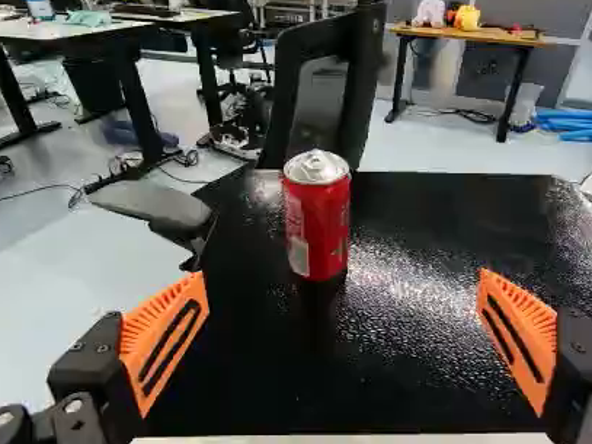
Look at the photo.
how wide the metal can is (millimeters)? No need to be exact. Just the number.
52
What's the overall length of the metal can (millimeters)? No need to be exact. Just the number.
115
